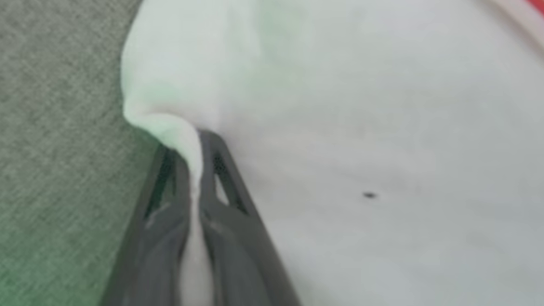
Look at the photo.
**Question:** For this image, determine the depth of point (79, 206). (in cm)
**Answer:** about 9.6 cm

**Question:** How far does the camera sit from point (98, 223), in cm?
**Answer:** about 9.7 cm

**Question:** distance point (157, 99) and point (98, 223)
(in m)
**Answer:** about 0.029 m

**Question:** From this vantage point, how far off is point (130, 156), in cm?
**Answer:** about 10.0 cm

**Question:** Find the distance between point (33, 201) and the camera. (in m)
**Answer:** about 0.093 m

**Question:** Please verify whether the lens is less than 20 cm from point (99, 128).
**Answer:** yes

